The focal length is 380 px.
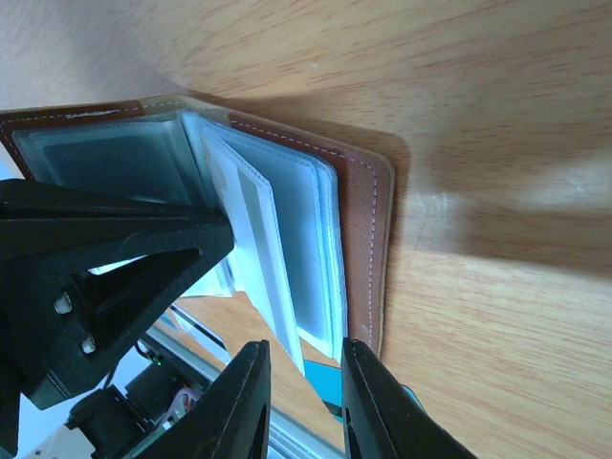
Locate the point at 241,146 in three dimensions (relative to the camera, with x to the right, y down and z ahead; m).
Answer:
(-0.019, -0.025, 0.116)

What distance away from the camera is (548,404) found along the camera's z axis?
105 mm

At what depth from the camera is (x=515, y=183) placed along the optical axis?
7.6 centimetres

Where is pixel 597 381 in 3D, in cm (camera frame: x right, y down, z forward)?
(7.1, 3.7, 9.0)

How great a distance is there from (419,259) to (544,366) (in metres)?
0.042

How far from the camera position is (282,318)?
138 mm

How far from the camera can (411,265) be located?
110 millimetres

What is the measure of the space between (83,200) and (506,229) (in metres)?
0.132

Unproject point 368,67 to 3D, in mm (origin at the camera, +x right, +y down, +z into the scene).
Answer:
(14, -35, 83)

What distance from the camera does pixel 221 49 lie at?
11.0cm

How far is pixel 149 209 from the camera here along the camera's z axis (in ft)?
0.453

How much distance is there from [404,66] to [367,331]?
9.4 cm

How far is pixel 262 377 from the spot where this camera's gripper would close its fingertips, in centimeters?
1.5

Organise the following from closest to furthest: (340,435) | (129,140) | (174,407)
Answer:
(129,140)
(340,435)
(174,407)

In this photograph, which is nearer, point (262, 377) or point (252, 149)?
point (262, 377)

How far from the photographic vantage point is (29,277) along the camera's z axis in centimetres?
10.3

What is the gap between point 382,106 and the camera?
86 mm

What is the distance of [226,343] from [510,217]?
0.868 ft

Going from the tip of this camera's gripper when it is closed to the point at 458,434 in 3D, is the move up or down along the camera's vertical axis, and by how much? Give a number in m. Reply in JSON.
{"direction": "down", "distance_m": 0.049}

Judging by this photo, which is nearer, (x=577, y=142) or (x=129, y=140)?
(x=577, y=142)

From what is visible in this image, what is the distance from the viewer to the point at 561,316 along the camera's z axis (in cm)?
8.7

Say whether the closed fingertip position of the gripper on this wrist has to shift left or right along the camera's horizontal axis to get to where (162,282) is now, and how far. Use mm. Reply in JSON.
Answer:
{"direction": "left", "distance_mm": 55}

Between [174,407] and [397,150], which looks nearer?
[397,150]

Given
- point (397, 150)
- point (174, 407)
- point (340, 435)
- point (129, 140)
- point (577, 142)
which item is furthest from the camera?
point (174, 407)

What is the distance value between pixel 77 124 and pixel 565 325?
0.163m

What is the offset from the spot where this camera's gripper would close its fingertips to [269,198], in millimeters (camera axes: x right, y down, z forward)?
(-10, -42, 8)
